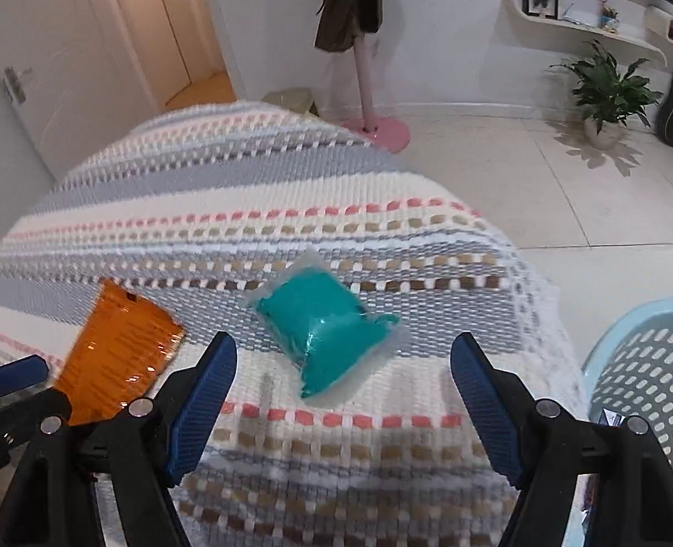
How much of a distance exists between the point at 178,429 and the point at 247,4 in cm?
177.0

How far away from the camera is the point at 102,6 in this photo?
1230mm

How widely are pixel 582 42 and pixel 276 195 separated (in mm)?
1854

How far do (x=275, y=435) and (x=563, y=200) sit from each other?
4.618 feet

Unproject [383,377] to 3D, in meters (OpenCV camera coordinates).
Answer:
(0.021, 0.047, 0.150)

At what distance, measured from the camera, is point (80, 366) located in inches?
6.20

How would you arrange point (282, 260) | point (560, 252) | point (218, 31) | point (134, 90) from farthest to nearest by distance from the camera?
point (134, 90) → point (218, 31) → point (560, 252) → point (282, 260)

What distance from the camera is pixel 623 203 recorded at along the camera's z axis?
106.9 cm

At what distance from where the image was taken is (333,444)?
136mm

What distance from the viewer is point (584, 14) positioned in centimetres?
95.5

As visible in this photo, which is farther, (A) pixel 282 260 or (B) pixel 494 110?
(B) pixel 494 110

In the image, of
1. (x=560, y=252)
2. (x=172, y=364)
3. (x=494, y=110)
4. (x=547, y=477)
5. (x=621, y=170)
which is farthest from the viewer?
(x=494, y=110)

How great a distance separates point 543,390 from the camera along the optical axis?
0.430 feet

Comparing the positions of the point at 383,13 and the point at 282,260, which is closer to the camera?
the point at 282,260

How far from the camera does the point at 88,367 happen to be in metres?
0.16

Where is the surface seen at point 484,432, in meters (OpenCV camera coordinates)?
(0.041, 0.045, 0.082)

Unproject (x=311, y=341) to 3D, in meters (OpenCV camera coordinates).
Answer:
(-0.010, 0.028, 0.140)

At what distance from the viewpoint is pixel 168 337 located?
0.17 meters

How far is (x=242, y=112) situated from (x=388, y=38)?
1398 millimetres

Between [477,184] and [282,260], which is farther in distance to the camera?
[477,184]

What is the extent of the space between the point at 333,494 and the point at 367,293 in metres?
0.10

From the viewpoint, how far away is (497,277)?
0.536 ft

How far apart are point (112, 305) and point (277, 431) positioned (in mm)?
132
